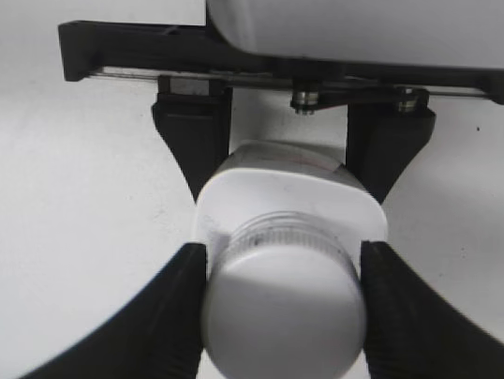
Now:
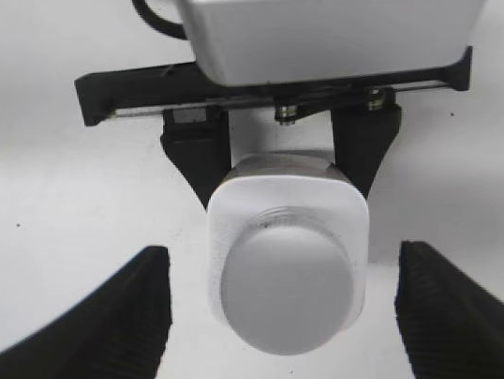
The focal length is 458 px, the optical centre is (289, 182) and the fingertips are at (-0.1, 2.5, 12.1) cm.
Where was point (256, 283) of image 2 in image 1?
[248, 306]
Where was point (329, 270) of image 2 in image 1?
[339, 304]
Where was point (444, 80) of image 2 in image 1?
[485, 89]
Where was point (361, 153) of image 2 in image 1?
[382, 159]
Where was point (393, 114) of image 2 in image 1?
[427, 120]
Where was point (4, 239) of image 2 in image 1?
out of view
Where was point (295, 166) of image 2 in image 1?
[305, 163]
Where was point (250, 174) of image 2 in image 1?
[254, 165]
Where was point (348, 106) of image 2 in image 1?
[373, 103]
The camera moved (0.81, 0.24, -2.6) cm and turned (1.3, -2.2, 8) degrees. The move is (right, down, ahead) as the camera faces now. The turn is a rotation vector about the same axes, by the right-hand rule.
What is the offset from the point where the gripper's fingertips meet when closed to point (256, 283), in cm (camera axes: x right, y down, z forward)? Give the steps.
Same point in image 1: (248, 306)
Lens distortion: small
Without the rotation = (248, 306) rotated by (-1.3, 2.2, -8) degrees = (284, 320)
Parallax in y = 320 - 283 = 37 px
Pixels from centre = 320 - 182 = 138 px
Depth = (focal length * move down - pixels from centre * move ahead) / parallax = (458 * 0.24 - 138 * (-2.6)) / 37 = (109.92 - (-358.8)) / 37 = 468.72 / 37 = 12.7 cm
Right of the camera = (x - centre x) * depth / focal length = (256 - 289) * 12.7 / 458 = -0.9 cm
Down from the camera = (y - centre y) * depth / focal length = (283 - 182) * 12.7 / 458 = 2.8 cm
Offset = (right, down, depth) - fingertips = (-0.9, 2.8, 12.7) - (-0.1, 2.5, 12.1) = (-0.8, 0.3, 0.6) cm
If I closed now, would that point be between the fingertips? yes
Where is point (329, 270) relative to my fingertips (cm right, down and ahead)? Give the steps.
Same point in image 1: (339, 304)
Lens distortion: small
Without the rotation = (339, 304) rotated by (-1.3, 2.2, -8) degrees = (375, 306)
Parallax in x = 375 - 329 = 46 px
Pixels from centre = 375 - 289 = 86 px
Depth = (focal length * move right - pixels from centre * move ahead) / parallax = (458 * 0.81 - 86 * (-2.6)) / 46 = (370.98 - (-223.6)) / 46 = 594.58 / 46 = 12.9 cm
Right of the camera = (x - centre x) * depth / focal length = (329 - 289) * 12.9 / 458 = 1.1 cm
Down from the camera = (y - centre y) * depth / focal length = (270 - 182) * 12.9 / 458 = 2.5 cm
Offset = (right, down, depth) - fingertips = (1.1, 2.5, 12.9) - (-0.1, 2.5, 12.1) = (1.2, 0.0, 0.8) cm
If I closed now, would that point be between the fingertips? maybe
